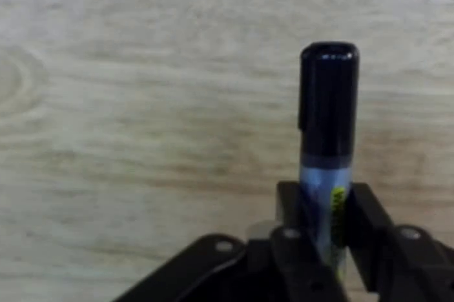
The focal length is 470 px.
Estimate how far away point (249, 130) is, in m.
0.203
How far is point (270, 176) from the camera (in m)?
0.207
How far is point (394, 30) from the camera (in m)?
0.190
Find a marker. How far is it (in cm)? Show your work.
Position in the image: (329, 88)
Edge pixels: (300, 157), (351, 159)
Size in the image = √((351 − 300)² + (159 − 157)²) = 51 px
True size ≈ 1.6 cm
Depth = focal length × true size / size in the image = 470 × 1.6 / 51 = 14.7 cm
